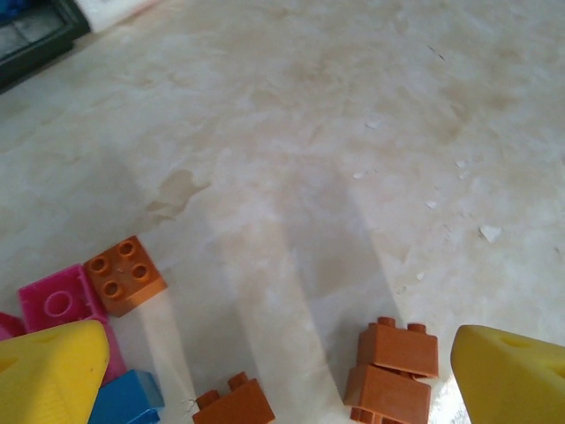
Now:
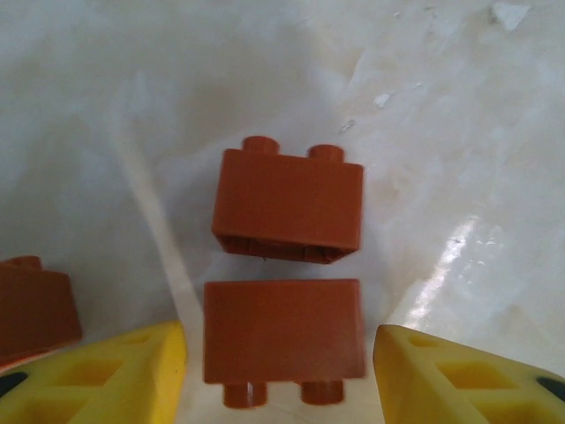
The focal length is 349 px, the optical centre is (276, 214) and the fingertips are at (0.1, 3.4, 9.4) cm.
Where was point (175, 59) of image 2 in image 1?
[312, 243]
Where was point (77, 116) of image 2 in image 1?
[263, 270]
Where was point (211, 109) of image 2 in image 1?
[332, 273]
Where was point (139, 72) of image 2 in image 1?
[294, 248]
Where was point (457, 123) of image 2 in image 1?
[461, 293]
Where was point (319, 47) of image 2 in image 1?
[387, 243]
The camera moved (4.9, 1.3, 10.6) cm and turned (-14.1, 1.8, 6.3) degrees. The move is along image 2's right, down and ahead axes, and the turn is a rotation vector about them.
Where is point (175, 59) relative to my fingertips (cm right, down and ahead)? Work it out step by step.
Same point in image 1: (312, 243)
Lens distortion: small
Corrected for the turn = (312, 243) rotated by (14.1, -1.8, -6.3) degrees = (299, 153)
Disparity in x = 299 - 175 = 124 px
Pixels from centre = 299 - 276 = 23 px
Depth = (focal length * move right - pixels from centre * move ahead) / disparity = (349 * 4.9 - 23 * 10.6) / 124 = (1710.1 - 243.8) / 124 = 1466.3 / 124 = 11.8 cm
Right of the camera = (x - centre x) * depth / focal length = (175 - 276) * 11.8 / 349 = -3.4 cm
Down from the camera = (y - centre y) * depth / focal length = (59 - 214) * 11.8 / 349 = -5.2 cm
Offset = (right, down, depth) - fingertips = (-3.4, -5.2, 11.8) - (0.1, 3.4, 9.4) = (-3.5, -8.6, 2.4) cm
Between the fingers? no
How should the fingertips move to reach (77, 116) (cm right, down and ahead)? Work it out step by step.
Same point in image 1: (263, 270)
Lens distortion: small
Corrected for the turn = (263, 270) rotated by (14.1, -1.8, -6.3) degrees = (254, 185)
Disparity in x = 254 - 77 = 177 px
Pixels from centre = 254 - 276 = -22 px
Depth = (focal length * move right - pixels from centre * move ahead) / disparity = (349 * 4.9 - (-22) * 10.6) / 177 = (1710.1 - (-233.2)) / 177 = 1943.3 / 177 = 11.0 cm
Right of the camera ≈ -6.4 cm
Down from the camera ≈ -3.2 cm
Offset = (right, down, depth) - fingertips = (-6.4, -3.2, 11.0) - (0.1, 3.4, 9.4) = (-6.5, -6.6, 1.6) cm
Between the fingers? no
